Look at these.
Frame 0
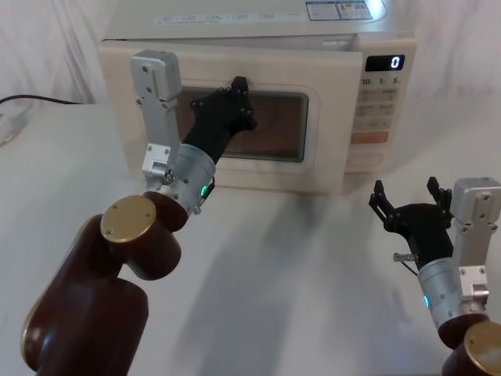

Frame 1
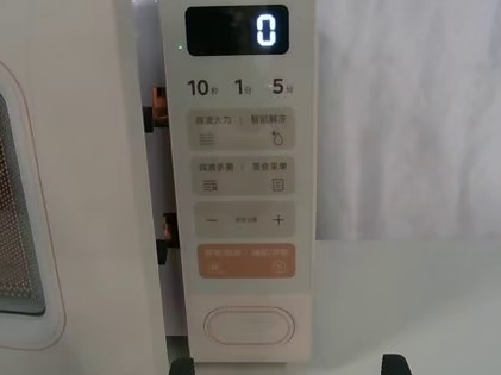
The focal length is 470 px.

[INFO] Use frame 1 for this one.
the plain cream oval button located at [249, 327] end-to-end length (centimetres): 5.7
